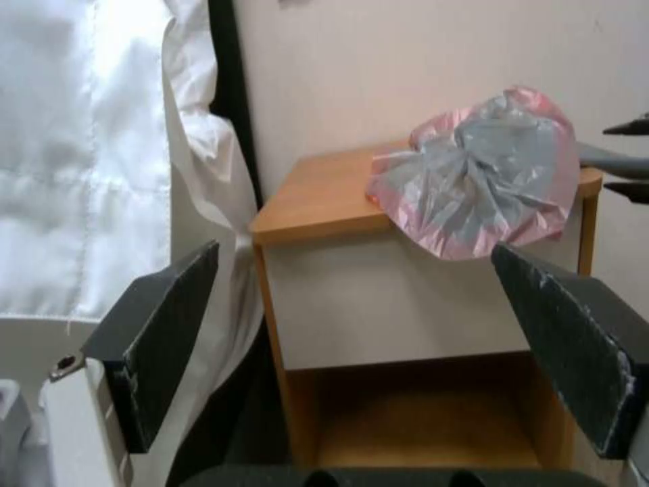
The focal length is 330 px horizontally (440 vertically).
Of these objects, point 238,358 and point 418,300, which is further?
point 238,358

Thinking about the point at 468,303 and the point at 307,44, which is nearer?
the point at 468,303

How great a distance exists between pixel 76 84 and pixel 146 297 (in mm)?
92

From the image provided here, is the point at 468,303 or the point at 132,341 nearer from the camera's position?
the point at 132,341

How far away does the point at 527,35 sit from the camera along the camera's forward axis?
0.586 metres

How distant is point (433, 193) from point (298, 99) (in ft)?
1.340

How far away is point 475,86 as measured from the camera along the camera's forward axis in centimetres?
62.0

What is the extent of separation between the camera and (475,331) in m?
0.403

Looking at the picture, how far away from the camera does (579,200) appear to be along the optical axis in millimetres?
343

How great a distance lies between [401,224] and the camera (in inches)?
13.24

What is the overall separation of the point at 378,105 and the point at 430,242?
38.4 centimetres

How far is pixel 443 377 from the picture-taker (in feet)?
2.252

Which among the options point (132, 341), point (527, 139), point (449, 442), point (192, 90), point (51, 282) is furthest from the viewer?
point (449, 442)

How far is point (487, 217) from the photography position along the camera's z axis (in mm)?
298

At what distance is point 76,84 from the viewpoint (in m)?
0.134

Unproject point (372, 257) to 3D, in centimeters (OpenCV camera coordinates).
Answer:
(5.5, 1.2, 38.9)

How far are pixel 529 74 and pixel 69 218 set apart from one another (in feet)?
2.320

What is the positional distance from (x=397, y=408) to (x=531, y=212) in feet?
1.491

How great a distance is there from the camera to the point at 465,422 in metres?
0.600

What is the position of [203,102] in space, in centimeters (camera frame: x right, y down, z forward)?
(-19.3, -16.7, 51.6)

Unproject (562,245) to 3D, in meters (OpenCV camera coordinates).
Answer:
(0.259, 0.001, 0.359)

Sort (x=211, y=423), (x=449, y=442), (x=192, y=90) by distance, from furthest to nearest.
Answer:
(x=449, y=442), (x=192, y=90), (x=211, y=423)

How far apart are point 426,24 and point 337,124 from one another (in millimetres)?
211
